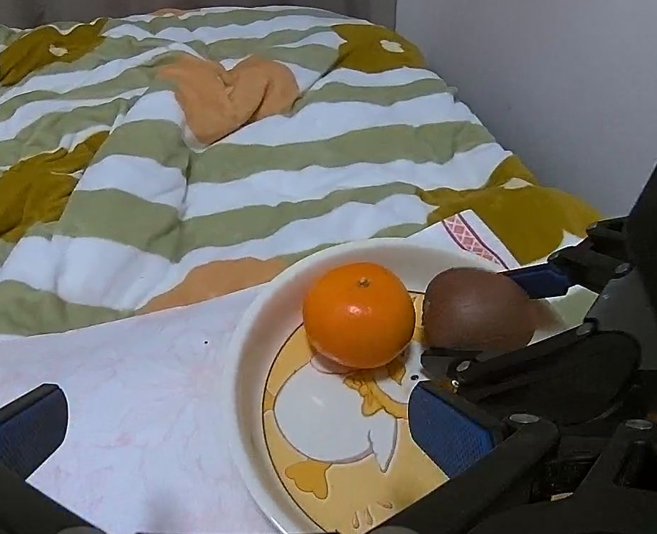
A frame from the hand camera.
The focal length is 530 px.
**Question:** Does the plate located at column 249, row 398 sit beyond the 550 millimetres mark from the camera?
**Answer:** No.

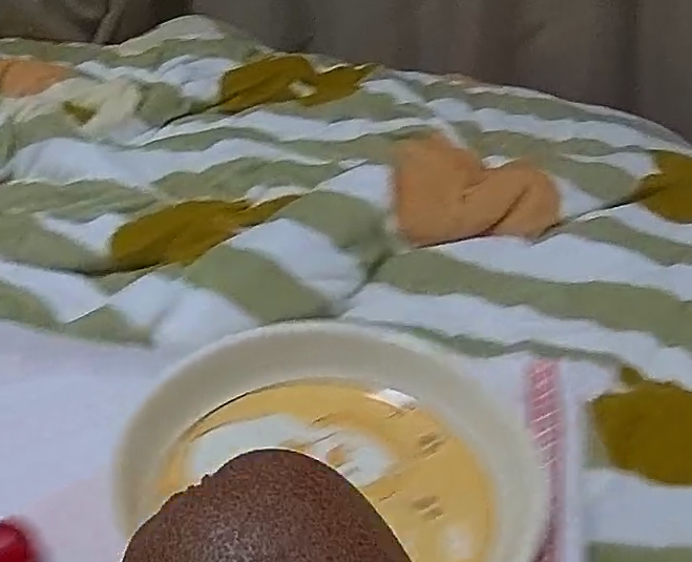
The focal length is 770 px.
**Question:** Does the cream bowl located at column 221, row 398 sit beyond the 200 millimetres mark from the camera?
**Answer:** Yes.

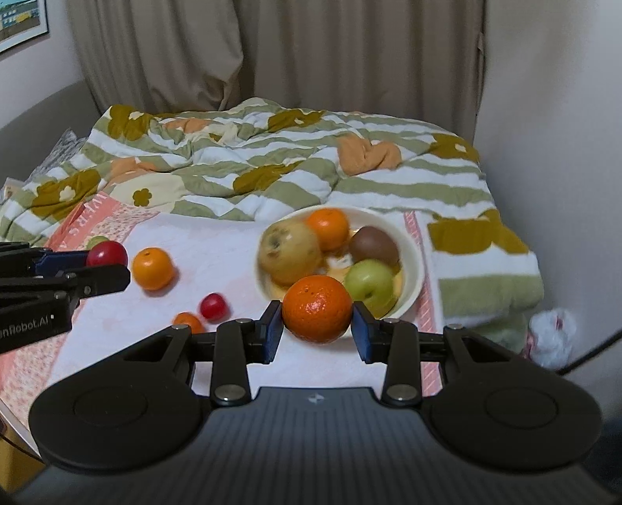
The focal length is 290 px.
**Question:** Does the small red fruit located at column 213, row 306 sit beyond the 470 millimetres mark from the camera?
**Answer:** No.

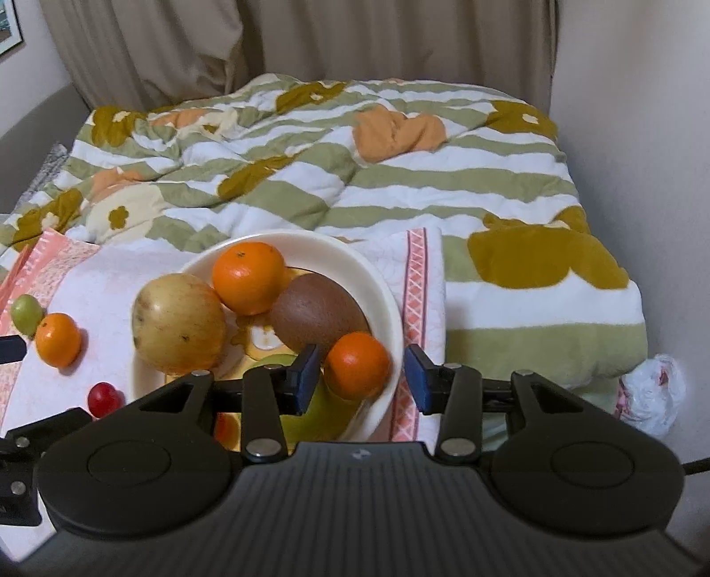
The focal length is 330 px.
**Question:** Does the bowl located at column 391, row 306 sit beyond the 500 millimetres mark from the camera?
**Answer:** No.

